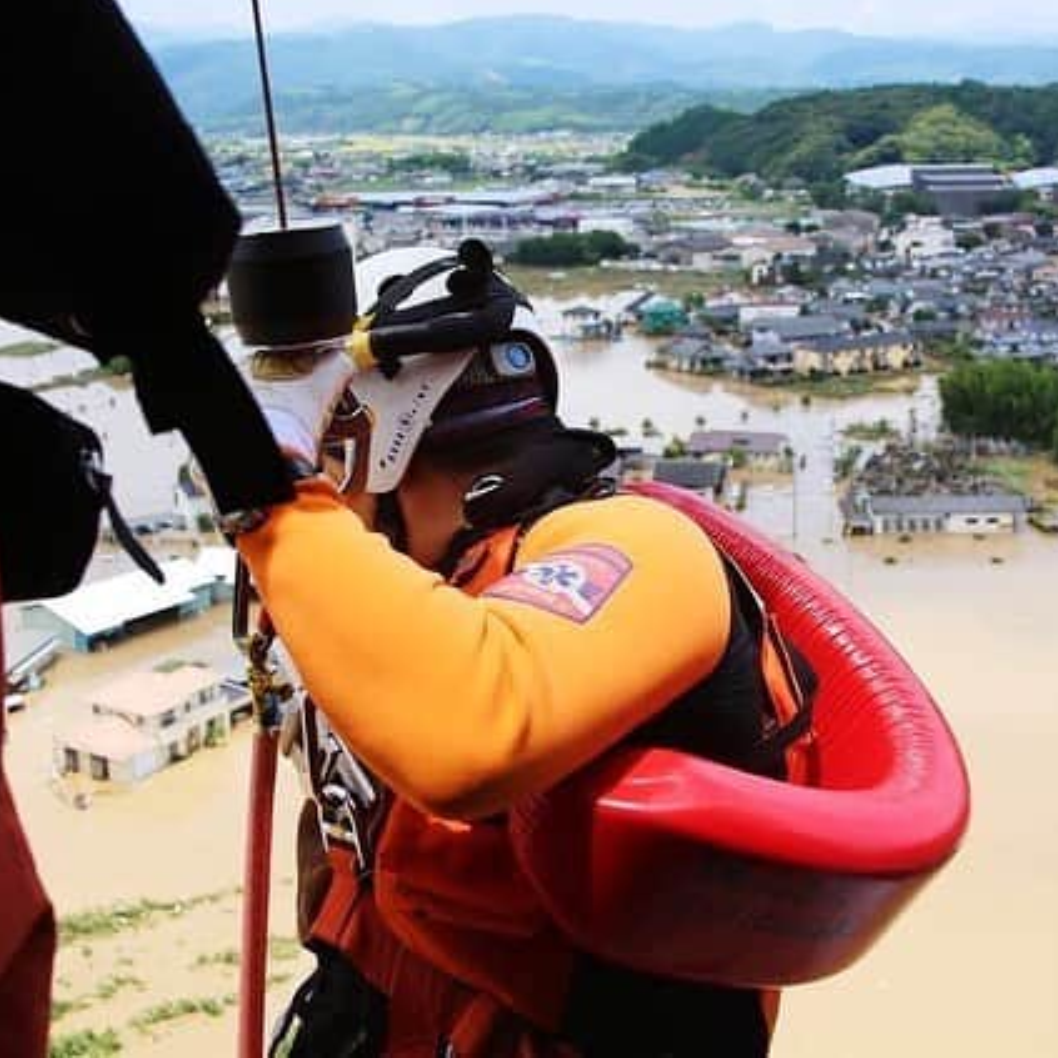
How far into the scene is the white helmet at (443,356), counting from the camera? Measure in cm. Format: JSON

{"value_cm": 235.5}

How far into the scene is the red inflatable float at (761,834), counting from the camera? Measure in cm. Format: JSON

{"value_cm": 219.7}

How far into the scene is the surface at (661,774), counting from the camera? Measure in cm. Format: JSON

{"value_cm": 220.5}

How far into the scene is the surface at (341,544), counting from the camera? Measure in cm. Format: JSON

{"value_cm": 216.1}

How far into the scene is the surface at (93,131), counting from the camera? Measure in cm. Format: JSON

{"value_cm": 201.5}

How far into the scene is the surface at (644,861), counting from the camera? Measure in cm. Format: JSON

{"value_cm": 219.9}

